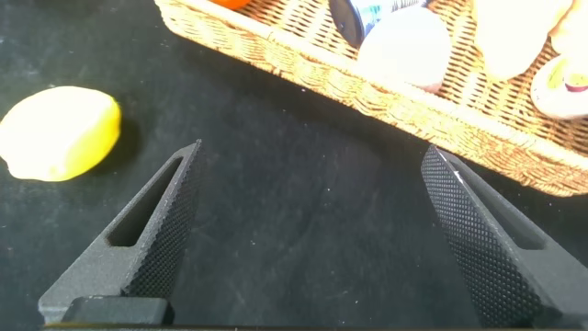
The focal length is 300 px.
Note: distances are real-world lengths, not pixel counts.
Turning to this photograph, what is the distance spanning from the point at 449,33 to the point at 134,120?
290 mm

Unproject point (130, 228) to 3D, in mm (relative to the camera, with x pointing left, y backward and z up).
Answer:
(46, -84, -17)

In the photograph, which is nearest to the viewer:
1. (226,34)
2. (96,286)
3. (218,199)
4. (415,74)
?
(96,286)

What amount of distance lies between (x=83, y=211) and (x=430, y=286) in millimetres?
300

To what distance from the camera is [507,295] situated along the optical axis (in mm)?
76

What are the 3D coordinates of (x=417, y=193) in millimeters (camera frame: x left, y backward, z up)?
(-104, -247, -21)

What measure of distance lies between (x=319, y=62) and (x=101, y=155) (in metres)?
0.190

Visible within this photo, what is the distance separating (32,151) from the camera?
0.218m

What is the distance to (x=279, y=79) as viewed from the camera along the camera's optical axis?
0.878 ft

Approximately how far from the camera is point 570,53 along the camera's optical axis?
21.4cm

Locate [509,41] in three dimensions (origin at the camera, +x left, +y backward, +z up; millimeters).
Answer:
(-161, -218, 94)

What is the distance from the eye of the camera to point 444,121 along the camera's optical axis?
211mm

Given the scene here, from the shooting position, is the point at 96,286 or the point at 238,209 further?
the point at 238,209

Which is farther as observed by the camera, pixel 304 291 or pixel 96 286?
pixel 304 291

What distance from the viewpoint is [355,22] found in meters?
0.226

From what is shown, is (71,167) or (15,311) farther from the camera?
(15,311)

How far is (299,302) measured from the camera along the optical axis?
238 mm

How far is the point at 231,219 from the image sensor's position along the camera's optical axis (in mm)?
251

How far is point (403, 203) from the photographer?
9.69 inches

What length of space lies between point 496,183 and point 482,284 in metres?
0.195

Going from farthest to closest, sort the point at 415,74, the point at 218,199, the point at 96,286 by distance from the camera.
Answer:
the point at 218,199 → the point at 415,74 → the point at 96,286

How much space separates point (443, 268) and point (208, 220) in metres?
0.196

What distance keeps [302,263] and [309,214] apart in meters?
0.040
